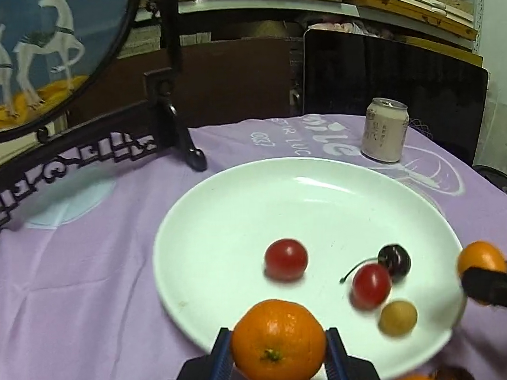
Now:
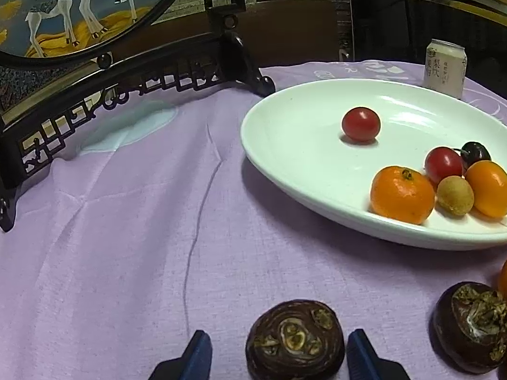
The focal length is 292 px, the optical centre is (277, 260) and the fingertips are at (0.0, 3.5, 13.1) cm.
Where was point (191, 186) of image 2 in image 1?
[115, 296]
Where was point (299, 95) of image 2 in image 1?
[222, 184]
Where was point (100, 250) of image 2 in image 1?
[45, 353]
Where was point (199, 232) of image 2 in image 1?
[121, 351]
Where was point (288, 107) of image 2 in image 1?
[209, 200]
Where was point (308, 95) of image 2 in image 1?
[231, 183]
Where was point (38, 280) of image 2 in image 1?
out of view
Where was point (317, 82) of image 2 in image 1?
[242, 166]
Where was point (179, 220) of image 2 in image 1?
[105, 335]
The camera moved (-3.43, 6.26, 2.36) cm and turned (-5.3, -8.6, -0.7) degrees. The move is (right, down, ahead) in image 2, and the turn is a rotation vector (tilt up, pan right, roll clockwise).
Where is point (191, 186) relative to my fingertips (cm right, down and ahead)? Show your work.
Same point in image 1: (115, 296)
Lens distortion: too large to triangulate
Depth ≈ 21.1 cm
Right of the camera ≈ -6.5 cm
Down from the camera ≈ -5.6 cm
Offset = (right, down, depth) - fingertips = (-6.5, -5.6, 21.1) - (0.0, 3.5, 13.1) = (-6.5, -9.1, 8.0) cm
Between the fingers? no
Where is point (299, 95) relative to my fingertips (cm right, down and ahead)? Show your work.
Same point in image 1: (222, 184)
Lens distortion: too large to triangulate
Depth ≈ 25.8 cm
Right of the camera ≈ 2.3 cm
Down from the camera ≈ -16.4 cm
Offset = (right, down, depth) - fingertips = (2.3, -16.4, 25.8) - (0.0, 3.5, 13.1) = (2.3, -19.9, 12.7) cm
Between the fingers? no
